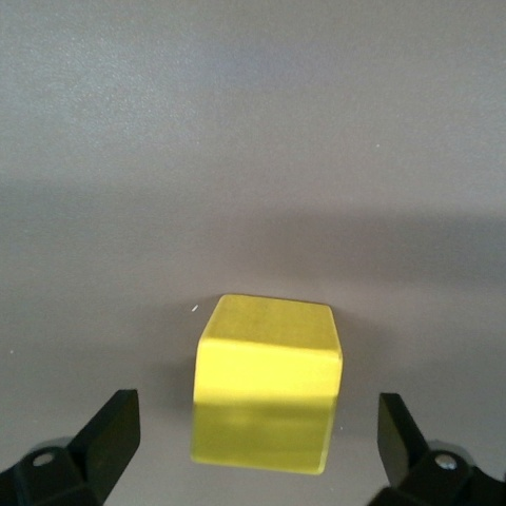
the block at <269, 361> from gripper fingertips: 34 mm
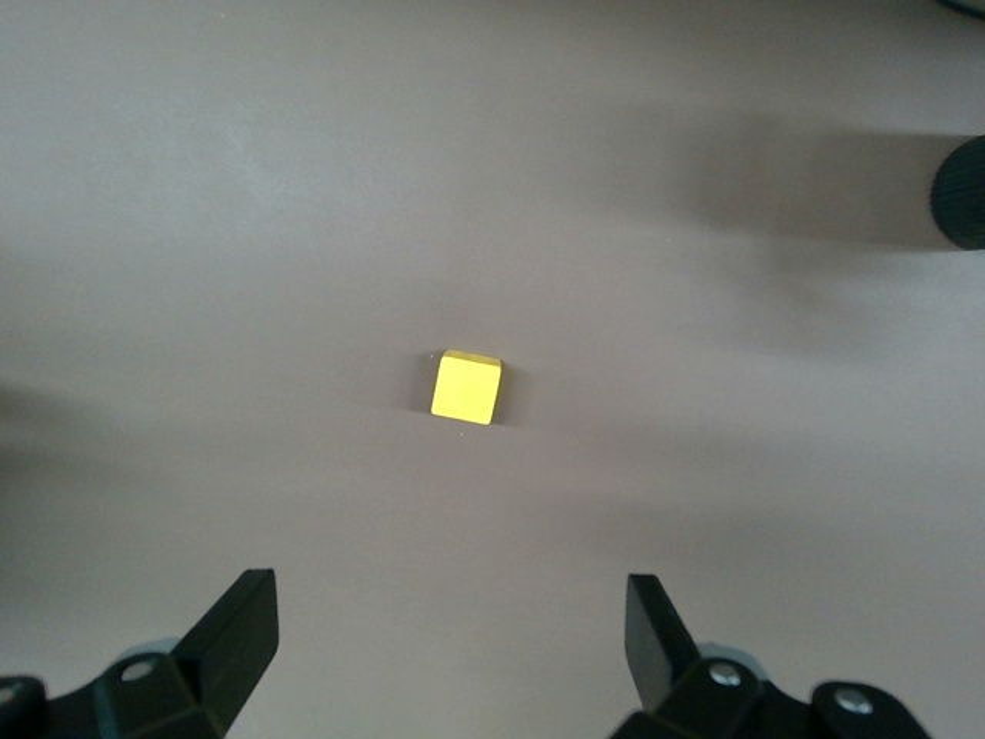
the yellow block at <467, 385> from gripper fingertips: 328 mm
